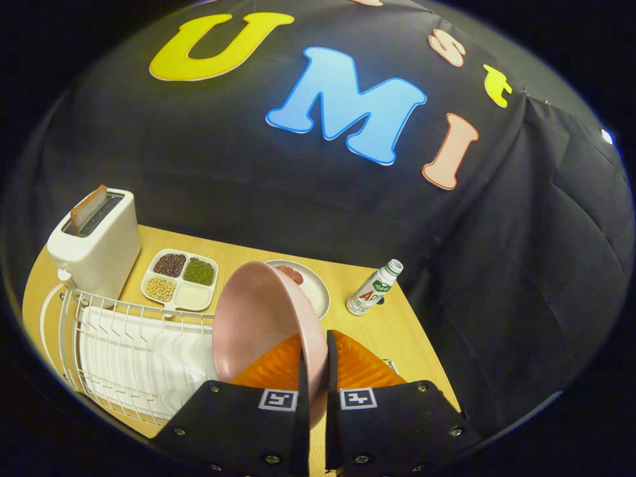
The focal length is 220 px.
Distance of the orange ribbed basket located at x=354, y=371 from the lens? Answer: roughly 8.5 cm
The spot at x=260, y=371 — depth? Answer: roughly 8.5 cm
Work out how far the small bottle located at x=373, y=288 is from the camera's viewpoint. Answer: roughly 48.2 cm
Tell me how far into the scene the spot at x=444, y=163 sits, measured from the camera. Answer: roughly 57.6 cm
Say the depth of the grey dish located at x=312, y=285. Answer: roughly 56.1 cm
What's the camera's distance to the pink plate located at x=256, y=317? Answer: roughly 21.6 cm
Camera-to-wooden table located at x=395, y=331 range? Answer: roughly 53.5 cm
I want to know how far the spot at x=351, y=348 is from the camera. Answer: roughly 11.1 cm
